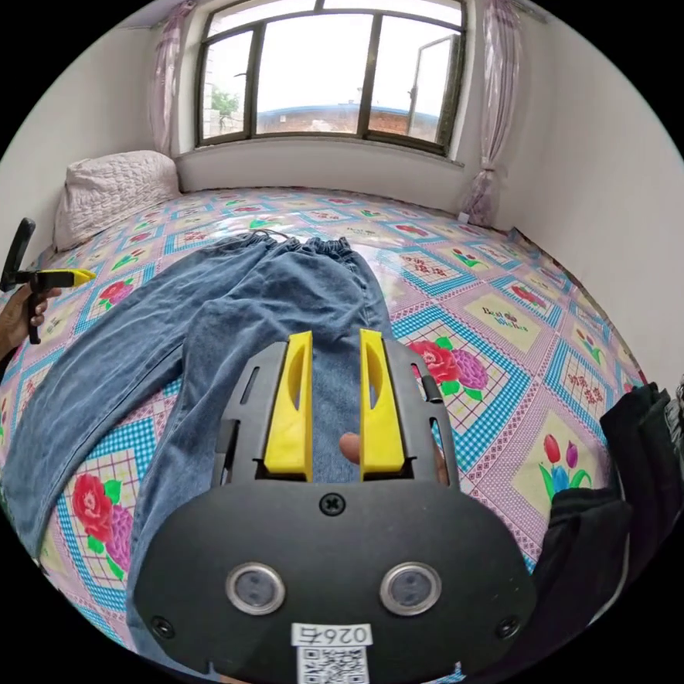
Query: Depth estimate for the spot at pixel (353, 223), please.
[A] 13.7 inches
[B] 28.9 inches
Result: [B]
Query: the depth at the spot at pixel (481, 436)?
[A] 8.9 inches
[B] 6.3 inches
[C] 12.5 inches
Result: [A]
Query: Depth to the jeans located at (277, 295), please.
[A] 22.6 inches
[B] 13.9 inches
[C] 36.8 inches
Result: [B]
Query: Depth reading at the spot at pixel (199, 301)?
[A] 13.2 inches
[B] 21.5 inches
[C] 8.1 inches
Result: [A]
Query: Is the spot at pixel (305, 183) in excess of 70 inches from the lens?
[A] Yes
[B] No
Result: [B]
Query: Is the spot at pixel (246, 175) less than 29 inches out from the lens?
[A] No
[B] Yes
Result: [A]
